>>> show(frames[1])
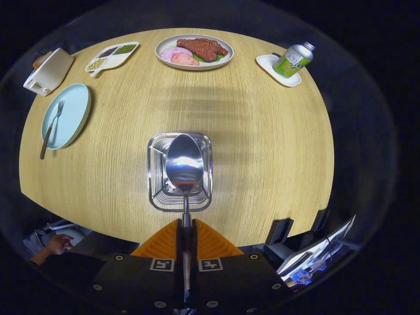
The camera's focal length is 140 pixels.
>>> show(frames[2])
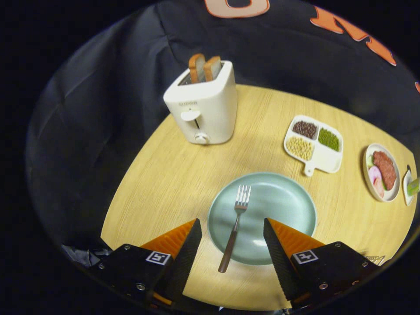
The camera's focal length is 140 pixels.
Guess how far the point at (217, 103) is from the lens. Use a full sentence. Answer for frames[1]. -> The point at (217, 103) lies at roughly 27.5 cm from the camera.
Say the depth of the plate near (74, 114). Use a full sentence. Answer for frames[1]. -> From where the picture was taken, the plate near (74, 114) is about 21.9 cm away.
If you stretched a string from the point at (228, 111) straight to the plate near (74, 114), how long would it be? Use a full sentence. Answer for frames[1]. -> Going straight from the point at (228, 111) to the plate near (74, 114) covers 36.9 cm.
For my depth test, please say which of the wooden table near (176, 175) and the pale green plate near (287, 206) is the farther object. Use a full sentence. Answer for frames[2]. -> Measured from the camera, the farther of the wooden table near (176, 175) and the pale green plate near (287, 206) is the wooden table.
